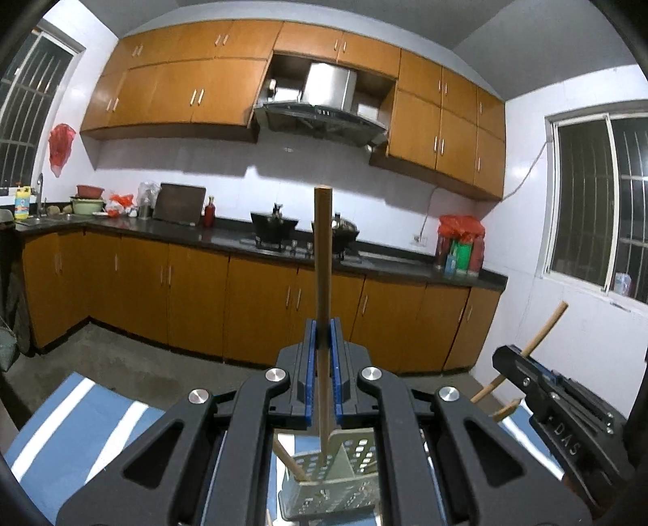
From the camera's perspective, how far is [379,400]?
2.56 inches

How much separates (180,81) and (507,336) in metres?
3.053

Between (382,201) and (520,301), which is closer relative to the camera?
(520,301)

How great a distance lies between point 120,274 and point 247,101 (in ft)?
4.543

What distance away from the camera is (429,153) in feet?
5.054

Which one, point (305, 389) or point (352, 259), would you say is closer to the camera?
point (305, 389)

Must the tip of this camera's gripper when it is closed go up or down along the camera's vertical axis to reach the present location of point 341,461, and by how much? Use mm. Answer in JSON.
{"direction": "down", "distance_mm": 198}

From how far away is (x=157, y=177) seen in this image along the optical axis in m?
1.652

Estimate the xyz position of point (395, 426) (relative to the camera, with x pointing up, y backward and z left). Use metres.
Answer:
(-0.042, -0.052, -0.019)

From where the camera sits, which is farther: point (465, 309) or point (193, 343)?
point (465, 309)

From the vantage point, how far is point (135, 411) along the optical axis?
0.277m

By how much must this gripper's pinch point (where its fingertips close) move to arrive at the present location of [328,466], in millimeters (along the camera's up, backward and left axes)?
(-217, -102, -7)

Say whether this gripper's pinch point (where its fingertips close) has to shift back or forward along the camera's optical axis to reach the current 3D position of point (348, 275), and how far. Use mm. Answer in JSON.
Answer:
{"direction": "forward", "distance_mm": 1276}

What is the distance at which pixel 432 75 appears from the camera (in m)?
1.415

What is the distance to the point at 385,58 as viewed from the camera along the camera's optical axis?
1356mm

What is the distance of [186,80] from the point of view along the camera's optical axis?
3.966 ft

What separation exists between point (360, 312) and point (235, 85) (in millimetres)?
1686

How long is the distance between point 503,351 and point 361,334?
1408 mm

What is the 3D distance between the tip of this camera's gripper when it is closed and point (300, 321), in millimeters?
1331

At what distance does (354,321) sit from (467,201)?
5.332 feet

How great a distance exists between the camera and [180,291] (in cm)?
128.9

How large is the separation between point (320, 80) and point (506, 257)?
1.942m

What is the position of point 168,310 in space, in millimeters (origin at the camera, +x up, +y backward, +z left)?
(-291, -1300, 948)

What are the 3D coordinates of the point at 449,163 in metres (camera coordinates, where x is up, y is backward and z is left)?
(0.733, -1.572, -0.933)

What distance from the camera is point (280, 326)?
1411mm
